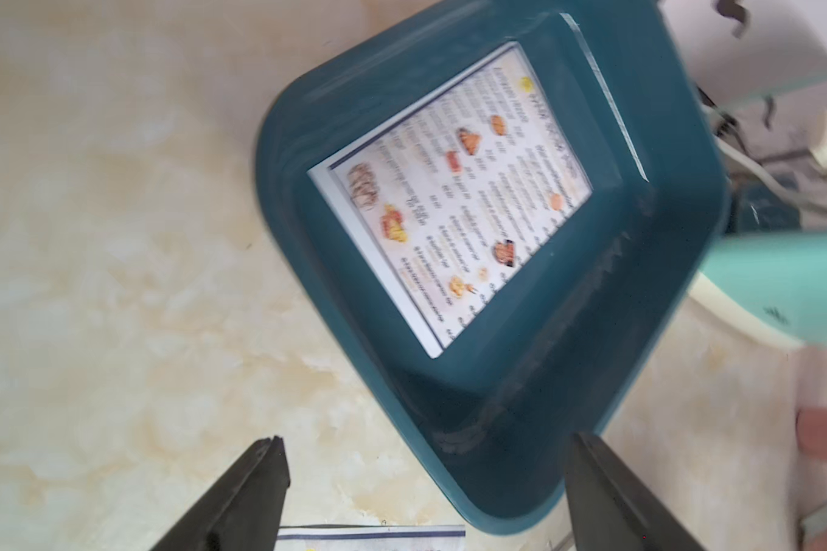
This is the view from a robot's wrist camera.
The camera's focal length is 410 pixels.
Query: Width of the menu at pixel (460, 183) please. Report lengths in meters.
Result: Approximately 0.142 m.
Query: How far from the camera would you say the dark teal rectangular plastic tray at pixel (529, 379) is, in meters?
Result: The depth is 0.303 m.
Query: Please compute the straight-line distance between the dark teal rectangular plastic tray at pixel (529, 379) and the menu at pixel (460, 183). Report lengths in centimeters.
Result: About 14.5 cm, straight-line.
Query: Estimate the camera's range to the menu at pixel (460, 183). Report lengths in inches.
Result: 11.8 in.
